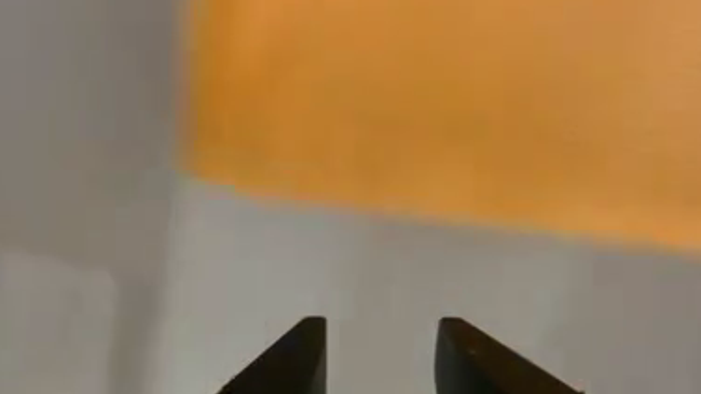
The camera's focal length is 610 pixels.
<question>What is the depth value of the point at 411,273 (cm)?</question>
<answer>14.6 cm</answer>
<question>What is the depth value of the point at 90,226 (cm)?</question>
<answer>14.4 cm</answer>
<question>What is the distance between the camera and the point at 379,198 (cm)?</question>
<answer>13.9 cm</answer>
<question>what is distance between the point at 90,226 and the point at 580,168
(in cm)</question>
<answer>11.5 cm</answer>
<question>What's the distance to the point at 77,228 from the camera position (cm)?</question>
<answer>14.5 cm</answer>
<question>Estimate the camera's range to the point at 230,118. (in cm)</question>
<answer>13.3 cm</answer>
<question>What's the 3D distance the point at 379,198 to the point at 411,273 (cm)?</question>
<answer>2.1 cm</answer>
